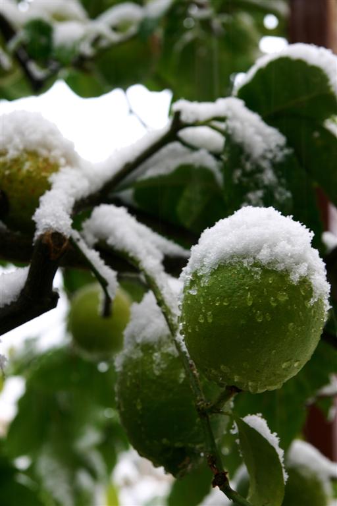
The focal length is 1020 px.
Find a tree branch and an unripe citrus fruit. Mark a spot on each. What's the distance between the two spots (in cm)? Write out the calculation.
Tree branch: at (193, 381), depth ≈ 37.7 cm
Unripe citrus fruit: at (158, 394), depth ≈ 42.8 cm
Offset in the image plane ≈ 1.8 cm
Depth offset = 42.8 - 37.7 = 5.1 cm
Straight-line distance = √(offset in the image plane² + depth offset²) = √(1.8² + 5.1²) = 5.4 cm
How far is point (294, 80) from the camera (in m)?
0.515
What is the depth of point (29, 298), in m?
0.391
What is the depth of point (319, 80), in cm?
51.0
